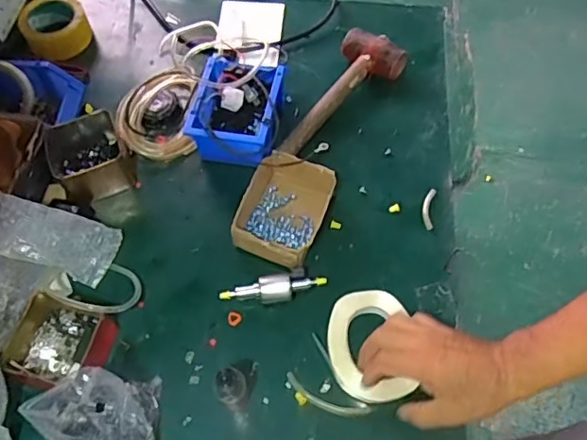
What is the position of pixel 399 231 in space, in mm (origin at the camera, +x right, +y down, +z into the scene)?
(143, 16, 748)

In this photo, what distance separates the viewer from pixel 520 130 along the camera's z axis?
1763 millimetres

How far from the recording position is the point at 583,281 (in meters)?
1.492

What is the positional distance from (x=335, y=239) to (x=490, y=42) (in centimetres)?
153.6

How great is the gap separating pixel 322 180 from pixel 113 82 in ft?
1.325

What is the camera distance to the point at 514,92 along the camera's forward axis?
1842 millimetres

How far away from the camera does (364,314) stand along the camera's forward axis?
68.6 centimetres

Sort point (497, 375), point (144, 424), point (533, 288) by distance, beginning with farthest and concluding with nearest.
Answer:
point (533, 288)
point (144, 424)
point (497, 375)

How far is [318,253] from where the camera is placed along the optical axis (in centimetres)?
73.1

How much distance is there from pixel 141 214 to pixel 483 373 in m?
0.486

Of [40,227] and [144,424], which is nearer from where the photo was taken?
[144,424]

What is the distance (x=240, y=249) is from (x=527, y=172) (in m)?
1.258

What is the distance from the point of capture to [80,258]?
70.1 cm

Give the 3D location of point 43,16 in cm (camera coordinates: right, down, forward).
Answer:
(-41.9, -34.2, 91.2)

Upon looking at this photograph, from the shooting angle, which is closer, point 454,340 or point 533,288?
point 454,340

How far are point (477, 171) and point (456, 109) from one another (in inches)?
8.47

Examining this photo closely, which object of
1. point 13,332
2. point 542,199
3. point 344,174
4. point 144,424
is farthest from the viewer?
point 542,199

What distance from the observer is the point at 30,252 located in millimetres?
660

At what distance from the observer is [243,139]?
0.736m

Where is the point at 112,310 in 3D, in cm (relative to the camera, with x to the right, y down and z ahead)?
(-21.4, 10.7, 65.2)

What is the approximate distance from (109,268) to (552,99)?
162.6 centimetres

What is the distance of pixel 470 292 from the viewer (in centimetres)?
147.5

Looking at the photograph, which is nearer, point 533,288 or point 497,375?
point 497,375
